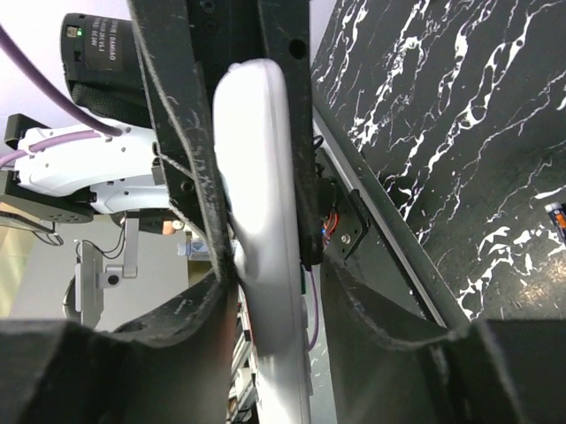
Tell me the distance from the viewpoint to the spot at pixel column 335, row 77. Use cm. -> Roughly 57.3 cm from the viewpoint.
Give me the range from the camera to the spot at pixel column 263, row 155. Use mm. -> I'd estimate 91 mm.
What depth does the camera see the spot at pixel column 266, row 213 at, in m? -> Roughly 0.096 m.
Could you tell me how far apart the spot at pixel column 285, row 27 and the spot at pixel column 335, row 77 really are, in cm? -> It comes to 47.8 cm.
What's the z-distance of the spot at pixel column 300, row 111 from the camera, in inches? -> The camera is 4.7 in from the spot at pixel column 300, row 111.
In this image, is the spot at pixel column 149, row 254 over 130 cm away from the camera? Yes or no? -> Yes
